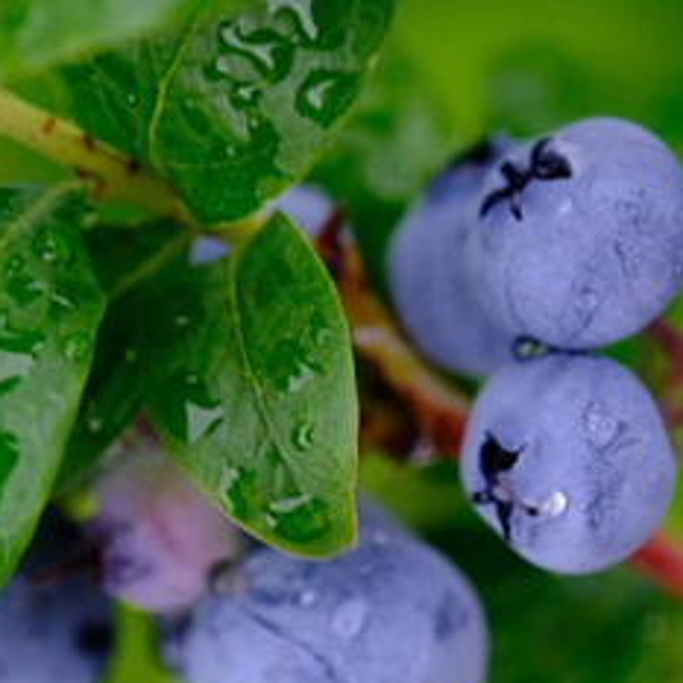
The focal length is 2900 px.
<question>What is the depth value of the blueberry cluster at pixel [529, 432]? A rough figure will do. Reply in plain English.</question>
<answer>The blueberry cluster at pixel [529, 432] sits 14 cm from the camera.</answer>
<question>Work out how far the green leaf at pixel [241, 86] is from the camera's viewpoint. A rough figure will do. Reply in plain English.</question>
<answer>The green leaf at pixel [241, 86] is at a depth of 14 cm.</answer>
